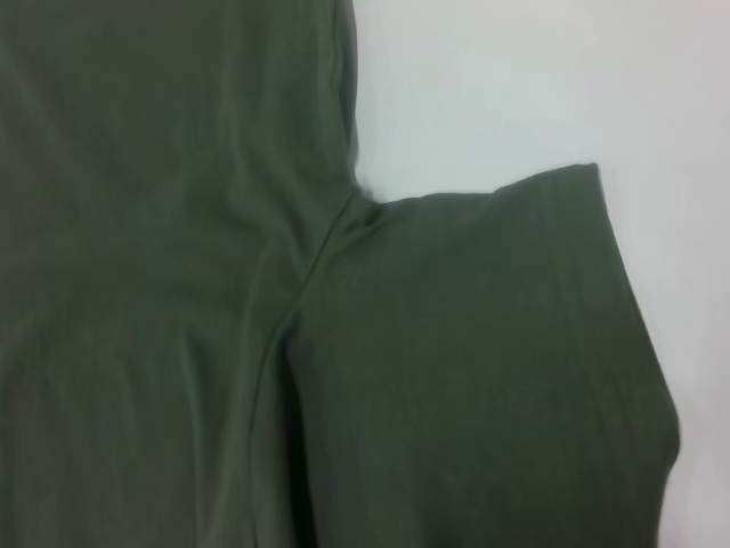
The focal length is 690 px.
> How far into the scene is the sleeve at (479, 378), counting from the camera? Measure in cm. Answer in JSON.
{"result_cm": 23.2}
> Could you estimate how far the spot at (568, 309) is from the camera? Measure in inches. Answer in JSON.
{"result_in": 9.0}
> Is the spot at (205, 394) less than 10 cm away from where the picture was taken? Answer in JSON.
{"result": false}
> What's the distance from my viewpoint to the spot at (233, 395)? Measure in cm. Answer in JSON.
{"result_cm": 25.9}
